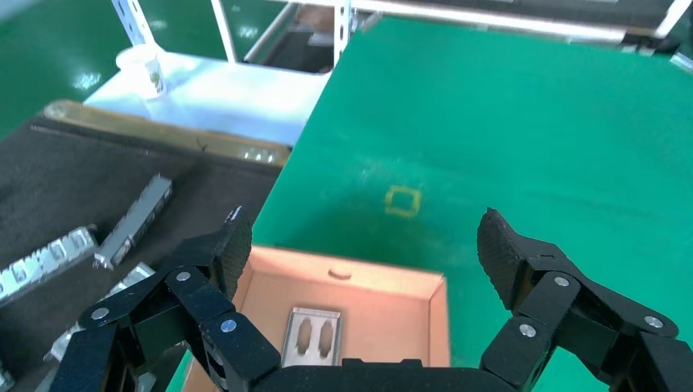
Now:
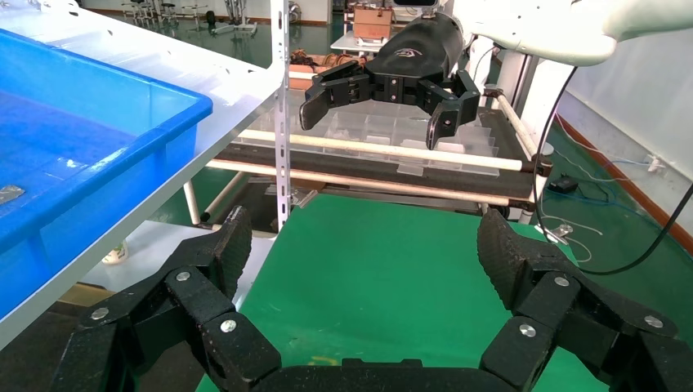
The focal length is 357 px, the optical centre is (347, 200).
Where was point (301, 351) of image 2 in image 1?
[377, 180]
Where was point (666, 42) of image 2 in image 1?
out of view
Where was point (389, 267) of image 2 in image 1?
[478, 97]
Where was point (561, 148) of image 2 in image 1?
out of view
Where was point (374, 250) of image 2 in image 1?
[459, 78]
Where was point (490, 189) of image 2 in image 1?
[604, 17]
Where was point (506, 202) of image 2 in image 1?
[621, 35]
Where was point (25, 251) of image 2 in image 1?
out of view
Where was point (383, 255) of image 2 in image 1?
[470, 83]
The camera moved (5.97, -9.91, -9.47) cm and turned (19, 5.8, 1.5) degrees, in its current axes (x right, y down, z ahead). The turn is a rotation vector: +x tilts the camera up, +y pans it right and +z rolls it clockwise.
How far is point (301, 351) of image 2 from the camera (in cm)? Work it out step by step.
Same point in image 1: (377, 180)
Lens distortion: small
With the camera's turn undone = (377, 180) rotated by (-19, -5.8, -1.5) degrees = (342, 301)
Disparity in y = 301 - 351 = -50 px
Pixels from centre = 301 - 200 = 101 px
Depth = (focal length × move down - pixels from centre × move ahead) / disparity = (357 × (-9.91) - 101 × (-9.47)) / (-50) = (-3537.87 - (-956.47)) / (-50) = -2581.4 / (-50) = 51.6 cm
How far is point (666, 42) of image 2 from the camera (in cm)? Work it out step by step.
Same point in image 1: out of view, so can't triangulate
Estimated depth ≈ 227.6 cm
